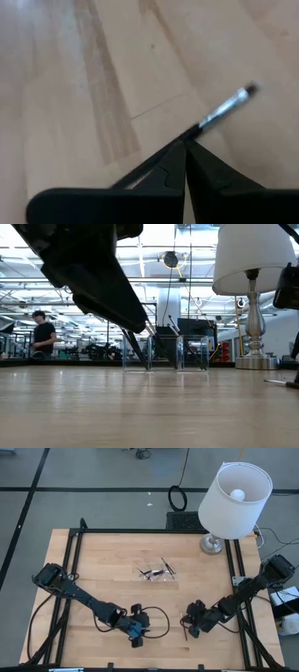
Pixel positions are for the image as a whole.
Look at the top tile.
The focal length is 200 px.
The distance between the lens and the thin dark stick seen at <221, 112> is 114 mm.
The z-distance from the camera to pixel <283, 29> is 112 mm.
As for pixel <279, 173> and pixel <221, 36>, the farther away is pixel <221, 36>.
